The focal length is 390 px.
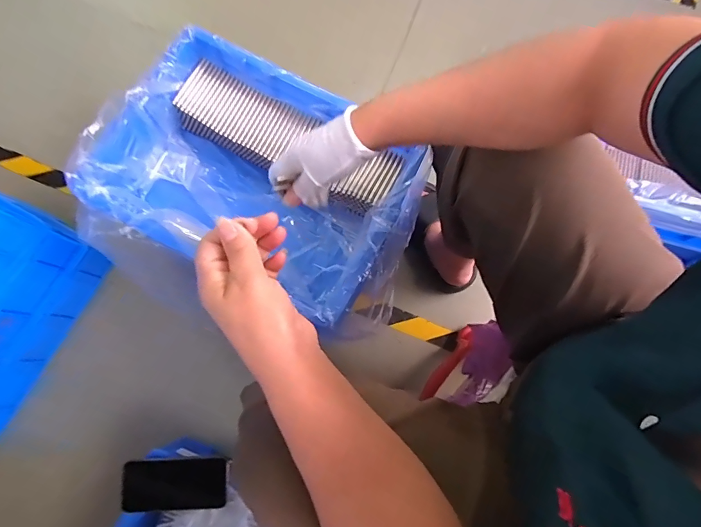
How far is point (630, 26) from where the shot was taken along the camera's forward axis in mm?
280

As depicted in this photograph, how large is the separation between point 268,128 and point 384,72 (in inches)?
38.98

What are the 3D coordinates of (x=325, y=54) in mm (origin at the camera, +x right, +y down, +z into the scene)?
(-94, -771, 1428)

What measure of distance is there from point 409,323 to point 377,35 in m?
1.067

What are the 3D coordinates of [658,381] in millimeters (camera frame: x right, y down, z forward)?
(160, 61, 201)

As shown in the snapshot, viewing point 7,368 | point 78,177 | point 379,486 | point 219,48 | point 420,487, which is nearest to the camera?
point 379,486

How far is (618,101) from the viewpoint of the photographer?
0.306 m

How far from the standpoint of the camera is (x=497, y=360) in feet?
1.886

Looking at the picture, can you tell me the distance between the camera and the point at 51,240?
2.124ft

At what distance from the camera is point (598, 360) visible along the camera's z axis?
0.248 m

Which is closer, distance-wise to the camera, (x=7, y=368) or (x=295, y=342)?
(x=295, y=342)

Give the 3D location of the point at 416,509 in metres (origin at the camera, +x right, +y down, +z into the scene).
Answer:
(0.046, 0.171, 0.270)

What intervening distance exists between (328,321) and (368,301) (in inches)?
11.88

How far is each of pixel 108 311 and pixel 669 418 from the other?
3.610ft

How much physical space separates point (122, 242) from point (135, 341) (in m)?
0.551

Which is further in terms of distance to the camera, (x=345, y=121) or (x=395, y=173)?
(x=395, y=173)

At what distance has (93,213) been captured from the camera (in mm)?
522

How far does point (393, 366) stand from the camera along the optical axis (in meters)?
0.762

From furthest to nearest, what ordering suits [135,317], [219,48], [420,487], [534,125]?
[135,317] → [219,48] → [534,125] → [420,487]

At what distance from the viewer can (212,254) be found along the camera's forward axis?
29.2cm

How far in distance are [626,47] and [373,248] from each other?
1.042ft

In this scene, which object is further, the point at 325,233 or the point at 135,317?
the point at 135,317

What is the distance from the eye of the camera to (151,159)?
611mm
